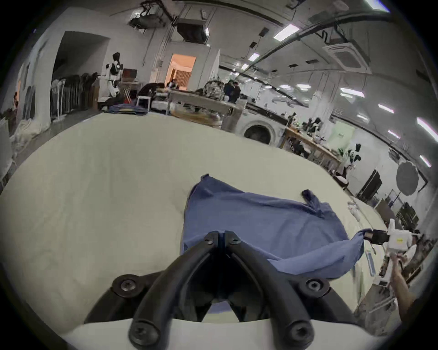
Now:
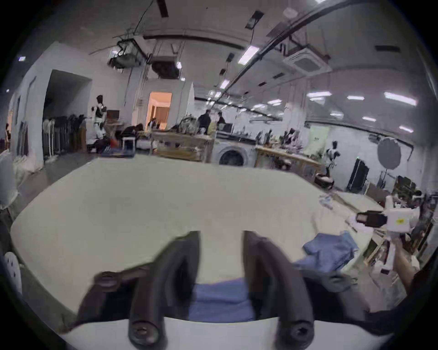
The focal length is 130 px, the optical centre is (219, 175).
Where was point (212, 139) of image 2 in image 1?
[240, 108]
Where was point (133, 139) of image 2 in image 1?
[149, 98]
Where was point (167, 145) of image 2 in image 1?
[186, 108]
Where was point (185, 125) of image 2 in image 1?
[211, 88]
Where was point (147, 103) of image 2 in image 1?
[168, 65]
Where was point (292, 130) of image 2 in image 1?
[318, 119]
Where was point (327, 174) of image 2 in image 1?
[343, 174]
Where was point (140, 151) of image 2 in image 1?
[155, 111]
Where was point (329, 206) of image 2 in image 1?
[356, 216]
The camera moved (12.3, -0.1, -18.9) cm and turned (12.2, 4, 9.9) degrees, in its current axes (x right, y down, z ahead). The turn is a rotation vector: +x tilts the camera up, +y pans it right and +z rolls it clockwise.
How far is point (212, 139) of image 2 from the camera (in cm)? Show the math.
Match in image 1: (240, 108)
Lens distortion: too large to triangulate
Estimated depth ≈ 167.3 cm
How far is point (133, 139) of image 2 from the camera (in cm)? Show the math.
Match in image 1: (149, 98)
Lens distortion: too large to triangulate
Estimated depth ≈ 257.0 cm
